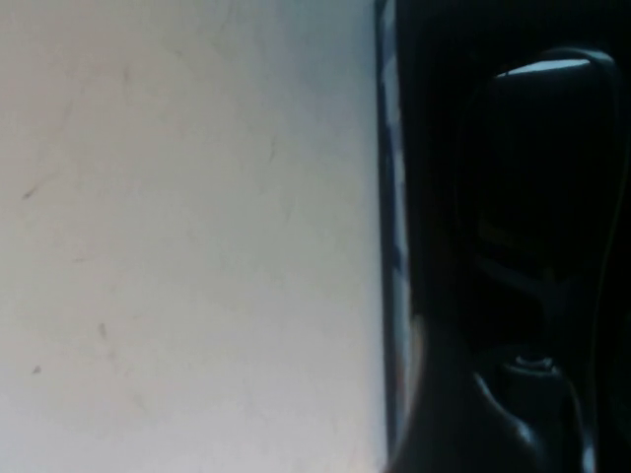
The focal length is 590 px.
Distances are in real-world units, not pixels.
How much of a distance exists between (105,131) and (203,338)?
0.070m

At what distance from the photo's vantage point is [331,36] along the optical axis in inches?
6.96

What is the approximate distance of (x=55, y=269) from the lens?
0.607 ft

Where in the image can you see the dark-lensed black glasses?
(542, 177)

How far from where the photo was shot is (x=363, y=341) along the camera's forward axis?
0.615 feet

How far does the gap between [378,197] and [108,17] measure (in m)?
0.096

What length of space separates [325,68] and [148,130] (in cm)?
5.7

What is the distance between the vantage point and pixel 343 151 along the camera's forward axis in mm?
181

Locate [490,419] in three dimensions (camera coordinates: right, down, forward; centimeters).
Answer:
(2.5, 2.4, 8.0)

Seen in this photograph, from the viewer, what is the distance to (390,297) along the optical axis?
185 mm

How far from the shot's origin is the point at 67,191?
0.182 metres

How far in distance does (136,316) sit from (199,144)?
5.7 centimetres

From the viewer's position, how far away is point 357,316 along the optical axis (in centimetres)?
18.7

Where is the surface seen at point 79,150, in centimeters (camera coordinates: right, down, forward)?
(-6.9, -2.8, 18.0)

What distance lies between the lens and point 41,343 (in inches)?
7.40
